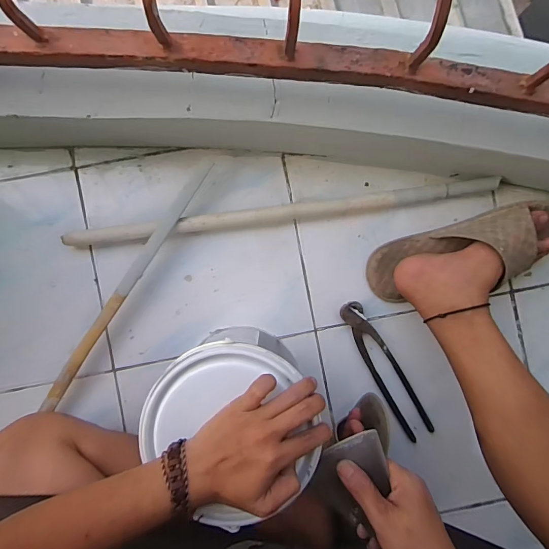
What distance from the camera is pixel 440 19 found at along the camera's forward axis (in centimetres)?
34.8

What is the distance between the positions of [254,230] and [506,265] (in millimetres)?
338

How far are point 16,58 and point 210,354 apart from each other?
371mm

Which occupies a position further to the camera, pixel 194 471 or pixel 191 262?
pixel 191 262

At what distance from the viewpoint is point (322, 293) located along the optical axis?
58.3 centimetres

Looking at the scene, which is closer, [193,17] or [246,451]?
[246,451]

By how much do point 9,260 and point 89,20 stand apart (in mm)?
337

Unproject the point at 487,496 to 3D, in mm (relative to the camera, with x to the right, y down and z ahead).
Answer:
(317, 330, 580)

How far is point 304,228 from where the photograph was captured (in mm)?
574

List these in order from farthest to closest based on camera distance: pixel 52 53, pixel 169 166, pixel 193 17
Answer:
pixel 169 166
pixel 193 17
pixel 52 53

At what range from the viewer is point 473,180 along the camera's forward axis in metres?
0.566

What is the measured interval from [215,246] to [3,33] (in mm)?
331

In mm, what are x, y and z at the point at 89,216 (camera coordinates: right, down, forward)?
(-270, -85, 570)

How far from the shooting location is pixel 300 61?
1.360ft

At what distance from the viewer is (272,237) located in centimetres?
57.4

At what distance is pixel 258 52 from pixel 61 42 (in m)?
0.203

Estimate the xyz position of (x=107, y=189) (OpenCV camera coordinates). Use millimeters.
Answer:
(-242, -123, 567)

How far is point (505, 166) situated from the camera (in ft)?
1.808

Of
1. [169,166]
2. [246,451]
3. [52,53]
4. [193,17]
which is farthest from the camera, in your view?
[169,166]

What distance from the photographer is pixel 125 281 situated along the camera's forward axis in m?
0.546

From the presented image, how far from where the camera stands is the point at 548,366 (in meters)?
0.600

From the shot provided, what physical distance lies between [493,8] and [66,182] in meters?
1.933

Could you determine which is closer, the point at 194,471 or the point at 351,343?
the point at 194,471
